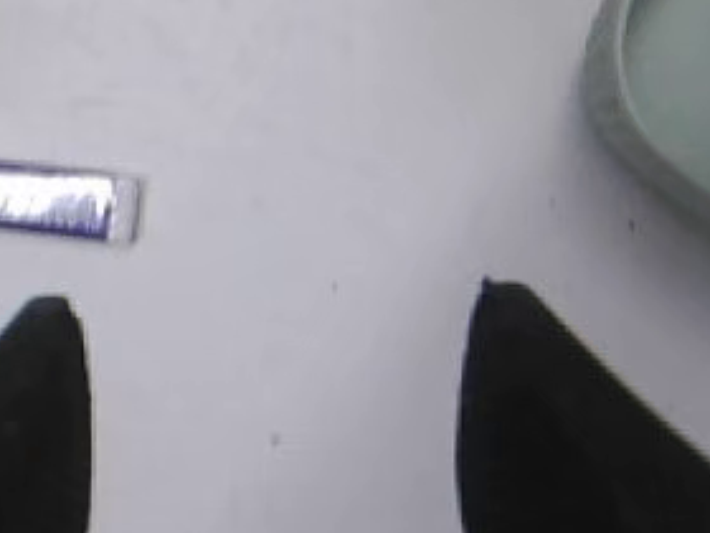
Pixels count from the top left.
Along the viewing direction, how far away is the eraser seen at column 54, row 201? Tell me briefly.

From the lens, the eraser seen at column 54, row 201 is about 359mm away.

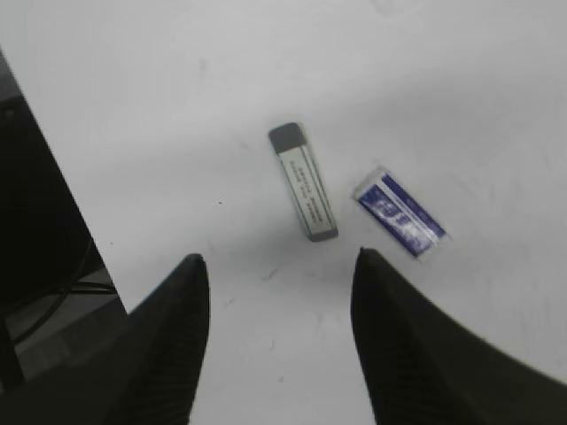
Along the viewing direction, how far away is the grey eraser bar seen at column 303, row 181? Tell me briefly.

From the lens, the grey eraser bar seen at column 303, row 181 is about 215mm away.

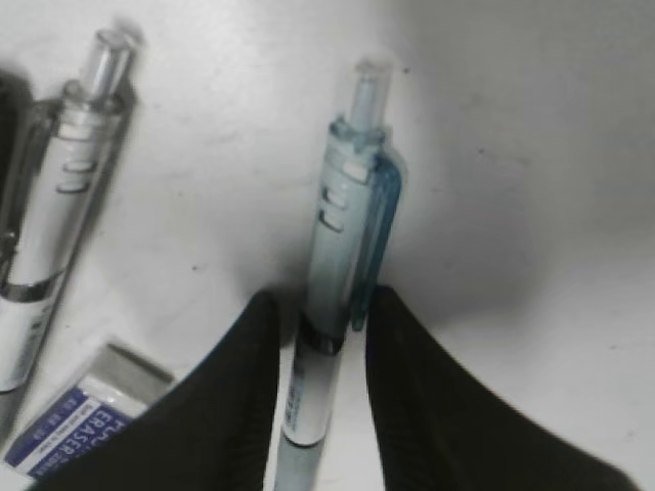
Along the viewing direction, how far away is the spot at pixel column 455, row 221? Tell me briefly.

From the lens, the spot at pixel column 455, row 221 is about 103mm away.

